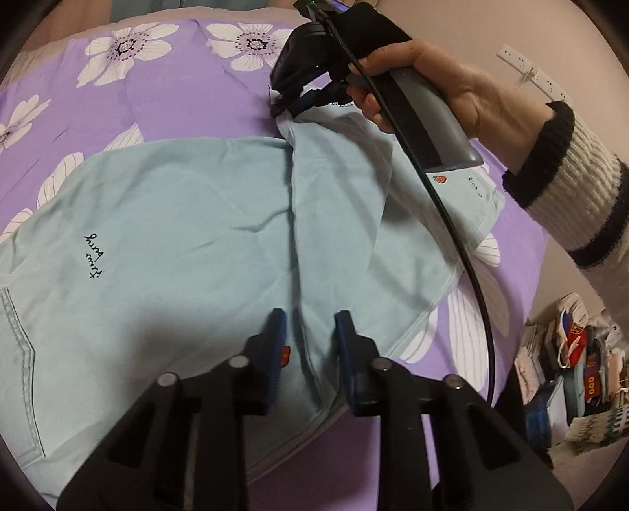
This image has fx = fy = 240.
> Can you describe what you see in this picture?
A light blue piece of clothing lies partly folded on a purple flowered surface while a person's hand holds a black gripper device at its far edge, and your own black gripper fingers are in the foreground.
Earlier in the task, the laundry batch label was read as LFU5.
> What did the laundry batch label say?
The laundry batch label said LFU5.
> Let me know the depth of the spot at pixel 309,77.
159 millimeters
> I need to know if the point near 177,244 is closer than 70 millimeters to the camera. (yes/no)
no
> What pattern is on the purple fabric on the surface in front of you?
It has large white flowers printed on it.
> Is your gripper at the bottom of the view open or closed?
It is open, with a gap between its two fingers.
